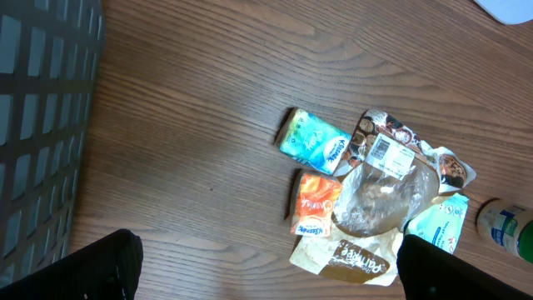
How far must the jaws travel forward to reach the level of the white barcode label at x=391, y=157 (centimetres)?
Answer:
~22 centimetres
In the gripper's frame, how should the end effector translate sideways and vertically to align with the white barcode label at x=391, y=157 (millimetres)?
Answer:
149 millimetres to the right, then 77 millimetres down
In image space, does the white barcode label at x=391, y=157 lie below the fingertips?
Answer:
no
